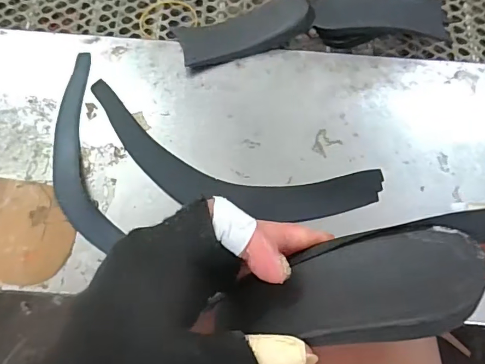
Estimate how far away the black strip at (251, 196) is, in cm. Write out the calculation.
Opposite edges: (90, 90), (382, 182)
Real size ≈ 25.2 cm
Size in the image = √((382 - 90)² + (182 - 90)²) = 306 px
Focal length ≈ 430 px
Distance = focal length × real size / size in the image = 430 × 25.2 / 306 = 35.4 cm
